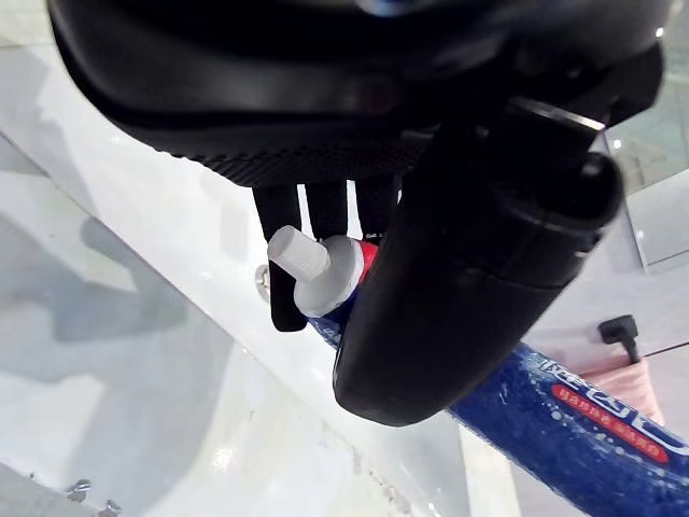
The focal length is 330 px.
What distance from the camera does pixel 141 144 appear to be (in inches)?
8.57

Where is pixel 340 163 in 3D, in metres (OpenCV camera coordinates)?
(-0.004, -0.024, 0.072)

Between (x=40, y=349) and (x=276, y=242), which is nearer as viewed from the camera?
(x=276, y=242)

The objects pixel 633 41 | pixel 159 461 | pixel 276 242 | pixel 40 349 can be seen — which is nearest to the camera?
pixel 633 41

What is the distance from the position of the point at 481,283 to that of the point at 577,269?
0.014 meters

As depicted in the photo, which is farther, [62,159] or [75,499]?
[62,159]

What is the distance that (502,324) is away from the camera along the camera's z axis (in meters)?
0.052

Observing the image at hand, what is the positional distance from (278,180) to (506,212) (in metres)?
0.057

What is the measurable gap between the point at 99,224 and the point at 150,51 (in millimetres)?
168

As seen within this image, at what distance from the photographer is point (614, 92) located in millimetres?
48

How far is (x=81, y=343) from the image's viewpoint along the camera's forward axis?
143 mm

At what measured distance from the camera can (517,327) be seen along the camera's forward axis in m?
0.053

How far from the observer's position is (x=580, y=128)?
4.0cm

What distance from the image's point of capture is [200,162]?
0.070m

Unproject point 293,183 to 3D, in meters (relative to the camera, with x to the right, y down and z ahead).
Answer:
(-0.017, -0.022, 0.082)

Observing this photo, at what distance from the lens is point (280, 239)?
10.1cm

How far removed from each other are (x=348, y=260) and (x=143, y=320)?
13.4cm
